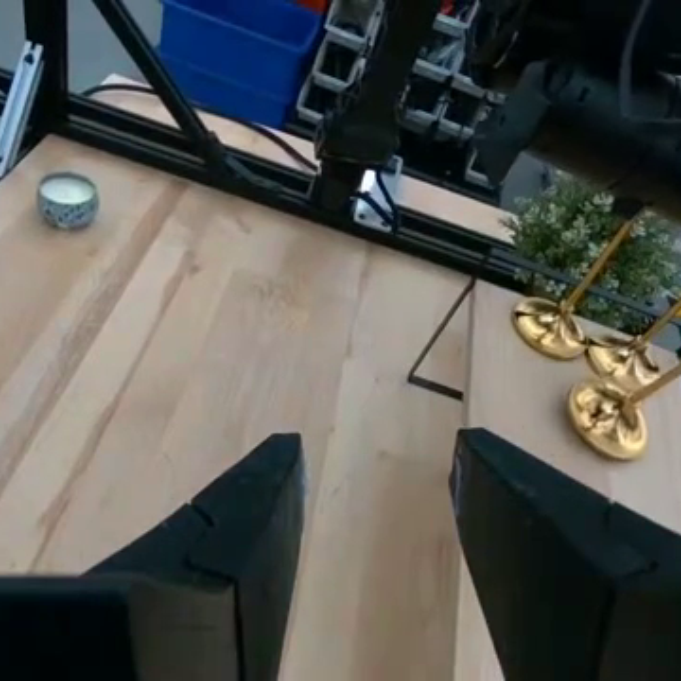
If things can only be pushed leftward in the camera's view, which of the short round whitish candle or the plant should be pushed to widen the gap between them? the short round whitish candle
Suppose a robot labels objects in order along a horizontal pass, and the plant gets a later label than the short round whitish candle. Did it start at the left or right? left
